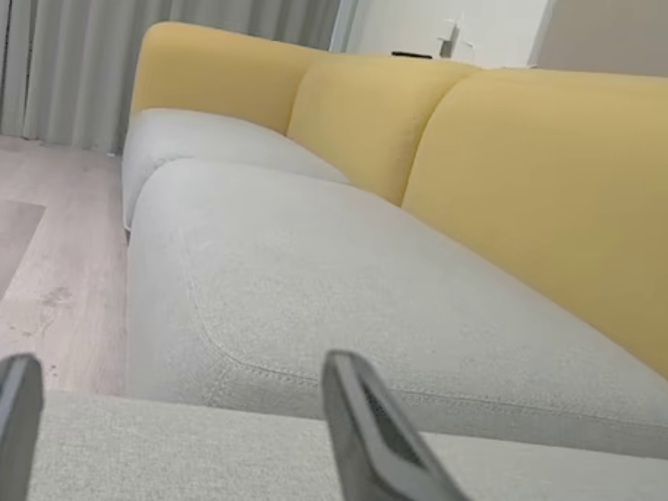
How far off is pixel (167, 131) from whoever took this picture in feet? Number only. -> 6.8
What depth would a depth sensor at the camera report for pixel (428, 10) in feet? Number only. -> 8.7
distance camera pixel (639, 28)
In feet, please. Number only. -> 5.4
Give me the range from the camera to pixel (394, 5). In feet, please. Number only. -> 9.8
